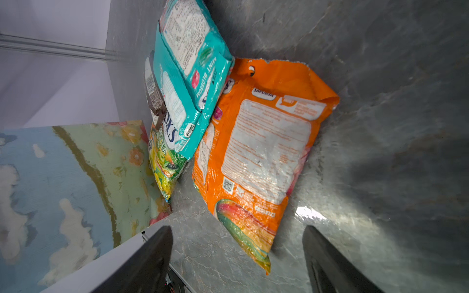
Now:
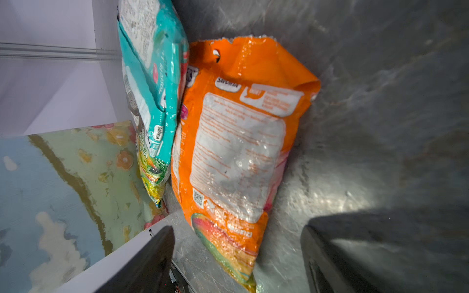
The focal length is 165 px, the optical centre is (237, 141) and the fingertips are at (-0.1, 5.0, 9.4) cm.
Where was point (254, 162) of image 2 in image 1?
[284, 154]
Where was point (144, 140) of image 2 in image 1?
[164, 138]
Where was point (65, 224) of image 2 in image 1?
[83, 212]
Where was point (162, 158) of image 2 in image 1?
[185, 153]
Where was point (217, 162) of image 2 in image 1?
[251, 153]
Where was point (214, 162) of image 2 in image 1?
[248, 154]
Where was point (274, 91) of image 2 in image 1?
[304, 102]
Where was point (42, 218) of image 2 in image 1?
[64, 204]
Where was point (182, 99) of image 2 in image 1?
[217, 102]
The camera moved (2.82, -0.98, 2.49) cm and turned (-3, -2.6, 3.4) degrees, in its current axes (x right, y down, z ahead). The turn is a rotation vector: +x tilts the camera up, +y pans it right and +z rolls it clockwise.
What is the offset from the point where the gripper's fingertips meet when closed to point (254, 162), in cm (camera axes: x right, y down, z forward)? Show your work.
Match in image 1: (284, 154)
Lens distortion: small
Without the rotation = (284, 154) rotated by (3, 2.6, -3.4) degrees = (293, 142)
Parallax in x = 293 - 254 = 39 px
Pixels from centre = 293 - 237 = 56 px
Depth = (focal length · move right - pixels from centre · move ahead) / parallax = (165 · 2.82 - 56 · 2.49) / 39 = (465.3 - 139.44) / 39 = 325.86 / 39 = 8.4 cm
Right of the camera = (x - centre x) · depth / focal length = (254 - 237) · 8.4 / 165 = 0.9 cm
Down from the camera = (y - centre y) · depth / focal length = (162 - 141) · 8.4 / 165 = 1.1 cm
From the fingertips = (right, down, depth) - fingertips = (0.9, 1.1, 8.4) - (-0.1, 5.0, 9.4) = (1.0, -3.9, -1.0) cm
Is that point where the fingertips would close? no
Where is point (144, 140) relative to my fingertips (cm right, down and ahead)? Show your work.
Match in image 1: (164, 138)
Lens distortion: small
Without the rotation = (164, 138) rotated by (3, 2.6, -3.4) degrees = (172, 134)
Parallax in x = 172 - 144 = 28 px
Pixels from centre = 172 - 237 = -65 px
Depth = (focal length · move right - pixels from centre · move ahead) / parallax = (165 · 2.82 - (-65) · 2.49) / 28 = (465.3 - (-161.85)) / 28 = 627.15 / 28 = 22.4 cm
Right of the camera = (x - centre x) · depth / focal length = (144 - 237) · 22.4 / 165 = -12.6 cm
Down from the camera = (y - centre y) · depth / focal length = (140 - 141) · 22.4 / 165 = -0.1 cm
From the fingertips = (right, down, depth) - fingertips = (-12.6, -0.1, 22.4) - (-0.1, 5.0, 9.4) = (-12.5, -5.1, 13.0) cm
Is that point where the fingertips would close? no
